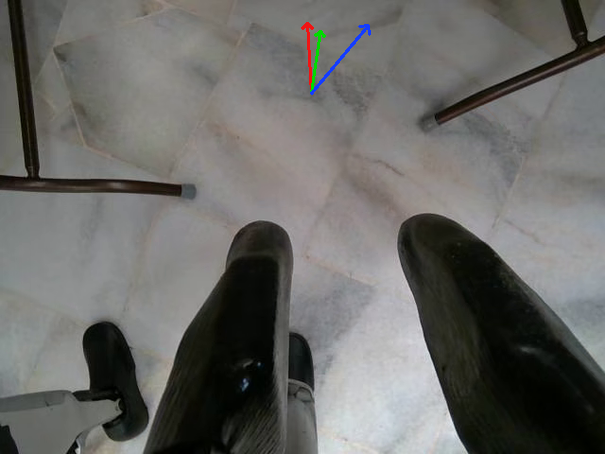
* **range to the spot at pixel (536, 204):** 65.3 centimeters
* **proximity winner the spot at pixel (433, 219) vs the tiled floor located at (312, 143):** The spot at pixel (433, 219)
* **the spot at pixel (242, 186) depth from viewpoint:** 67.0 centimeters
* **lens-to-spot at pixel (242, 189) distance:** 67.0 centimeters
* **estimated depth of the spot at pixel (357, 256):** 65.0 centimeters
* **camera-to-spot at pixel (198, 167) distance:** 67.8 centimeters
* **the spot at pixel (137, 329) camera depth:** 65.0 centimeters
